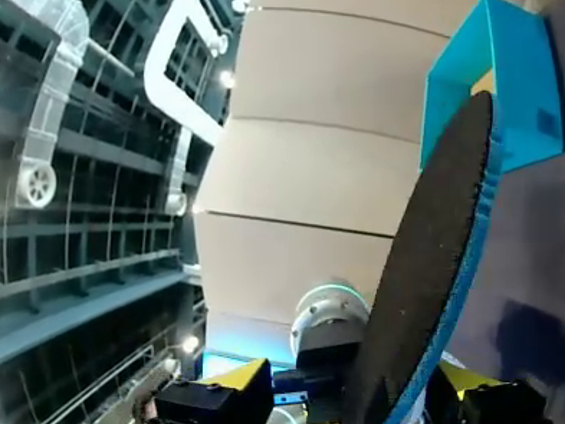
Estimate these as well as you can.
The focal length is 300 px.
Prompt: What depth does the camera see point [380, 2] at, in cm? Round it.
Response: About 159 centimetres

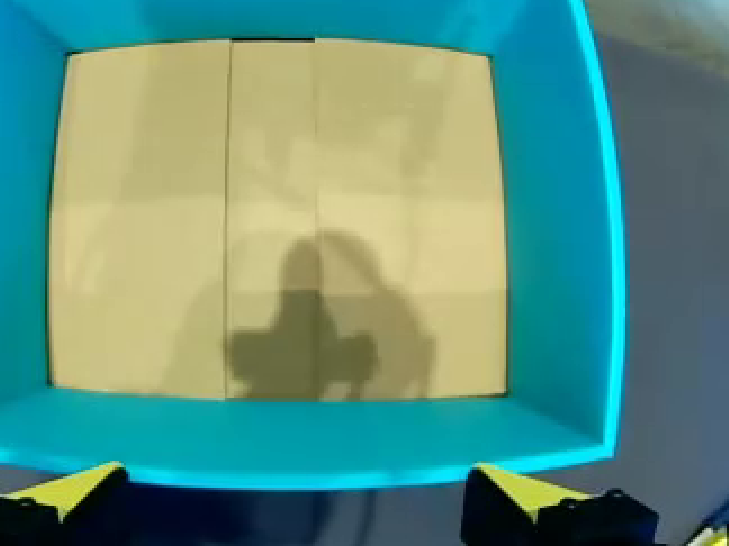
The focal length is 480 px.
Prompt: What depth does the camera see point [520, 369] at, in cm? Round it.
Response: About 33 centimetres

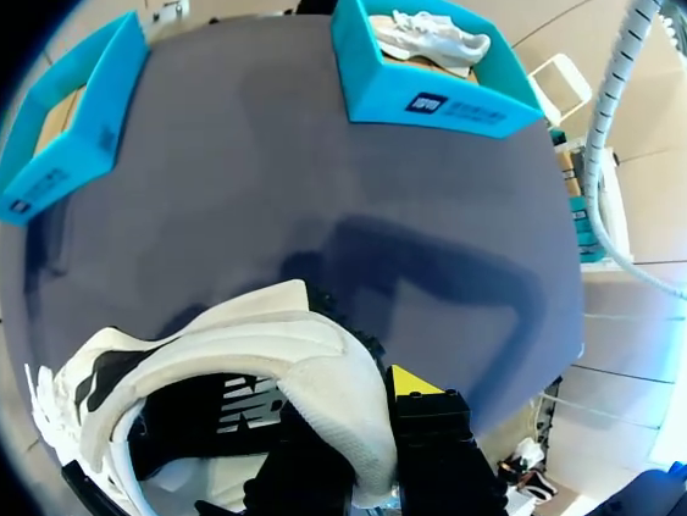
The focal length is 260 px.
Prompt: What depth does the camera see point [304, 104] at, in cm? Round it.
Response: About 36 centimetres

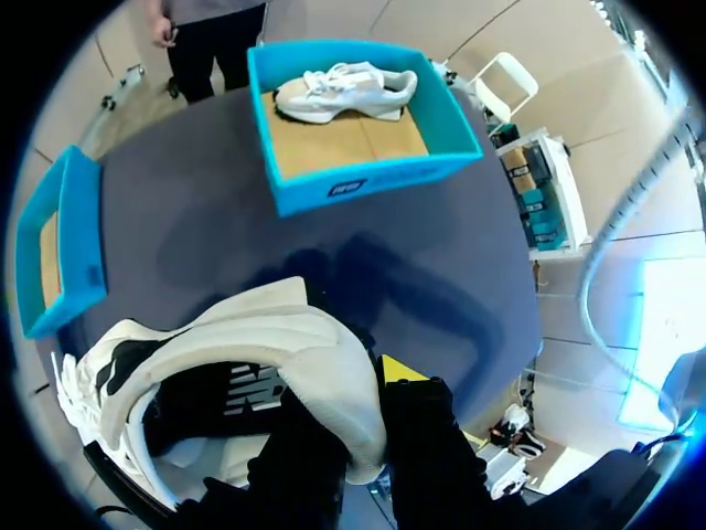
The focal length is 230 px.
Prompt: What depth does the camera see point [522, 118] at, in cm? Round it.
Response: About 143 centimetres

